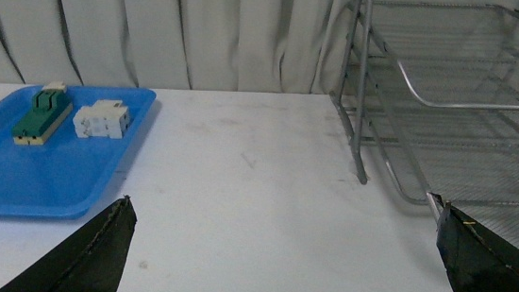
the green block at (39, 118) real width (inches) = 2.1
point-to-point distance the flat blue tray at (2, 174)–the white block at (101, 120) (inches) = 5.9
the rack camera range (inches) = 21.3
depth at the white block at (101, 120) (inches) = 22.7
